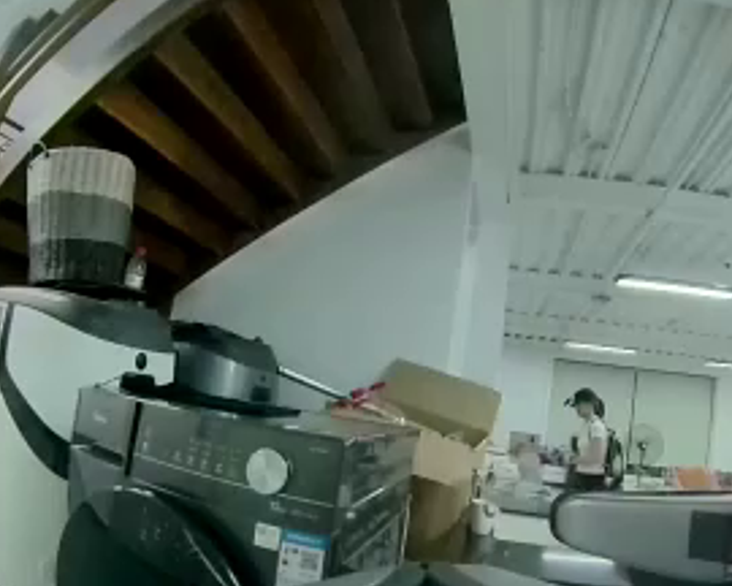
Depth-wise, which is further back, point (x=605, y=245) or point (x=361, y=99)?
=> point (x=605, y=245)
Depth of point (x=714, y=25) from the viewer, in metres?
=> 1.25
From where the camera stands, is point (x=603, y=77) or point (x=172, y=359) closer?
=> point (x=172, y=359)
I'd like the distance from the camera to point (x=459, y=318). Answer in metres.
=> 2.12
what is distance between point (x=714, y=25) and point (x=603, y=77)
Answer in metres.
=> 0.59
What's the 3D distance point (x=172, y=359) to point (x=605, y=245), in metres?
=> 3.56
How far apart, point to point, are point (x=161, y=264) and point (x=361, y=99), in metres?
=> 1.40
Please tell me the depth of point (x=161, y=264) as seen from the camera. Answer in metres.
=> 2.27
